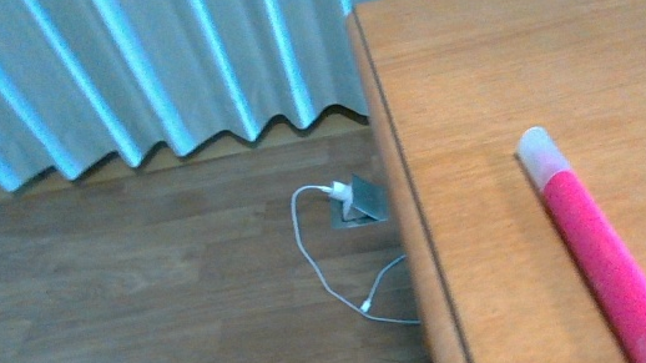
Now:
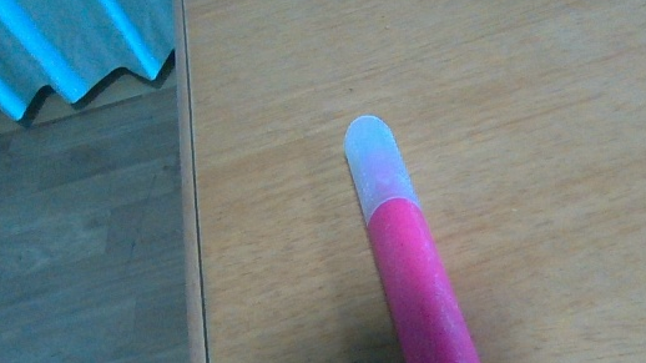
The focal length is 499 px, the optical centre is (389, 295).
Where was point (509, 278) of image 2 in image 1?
[639, 224]
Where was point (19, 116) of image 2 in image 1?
[135, 164]
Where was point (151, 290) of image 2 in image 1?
[236, 316]
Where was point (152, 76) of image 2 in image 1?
[252, 138]
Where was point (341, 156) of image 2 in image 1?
[511, 155]
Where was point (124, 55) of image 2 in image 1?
[230, 120]
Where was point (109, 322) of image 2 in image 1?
[196, 341]
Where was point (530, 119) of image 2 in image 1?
[643, 139]
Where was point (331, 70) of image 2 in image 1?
[492, 107]
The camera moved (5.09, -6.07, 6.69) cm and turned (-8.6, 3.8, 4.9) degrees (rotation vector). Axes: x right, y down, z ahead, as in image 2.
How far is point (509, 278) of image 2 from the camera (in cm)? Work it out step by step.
Match in image 1: (639, 224)
Lens distortion: small
Corrected for the turn = (639, 224) rotated by (8.6, -3.8, -4.9) degrees = (597, 129)
Disparity in y = 129 - 278 = -149 px
Pixels from centre = 129 - 295 = -166 px
Depth = (focal length * move down - pixels from centre * move ahead) / disparity = (499 * (-6.07) - (-166) * 6.69) / (-149) = (-3028.93 - (-1110.54)) / (-149) = -1918.39 / (-149) = 12.9 cm
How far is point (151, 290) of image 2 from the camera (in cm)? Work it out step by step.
Match in image 1: (236, 316)
Lens distortion: small
Corrected for the turn = (236, 316) rotated by (8.6, -3.8, -4.9) degrees = (198, 255)
Disparity in x = 198 - 151 = 47 px
Pixels from centre = 198 - 389 = -191 px
Depth = (focal length * move right - pixels from centre * move ahead) / disparity = (499 * 5.09 - (-191) * 6.69) / 47 = (2539.91 - (-1277.79)) / 47 = 3817.7 / 47 = 81.2 cm
